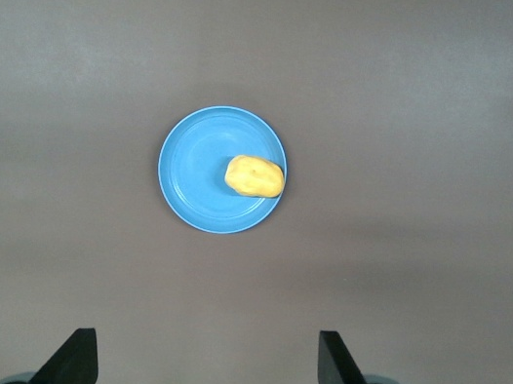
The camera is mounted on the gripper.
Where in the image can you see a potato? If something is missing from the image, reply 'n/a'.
<255, 175>

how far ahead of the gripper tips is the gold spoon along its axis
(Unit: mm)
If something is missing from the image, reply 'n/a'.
n/a

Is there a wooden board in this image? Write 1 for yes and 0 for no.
0

